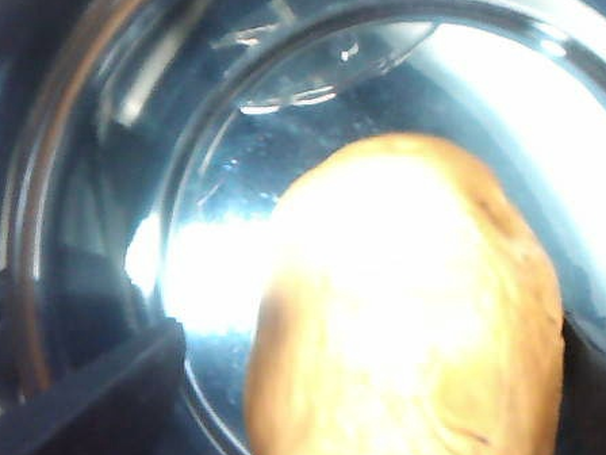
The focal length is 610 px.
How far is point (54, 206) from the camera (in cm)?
13.0
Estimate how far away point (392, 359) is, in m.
0.092
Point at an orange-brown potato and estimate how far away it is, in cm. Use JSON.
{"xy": [405, 378], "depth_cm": 9.1}
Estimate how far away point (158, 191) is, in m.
0.147
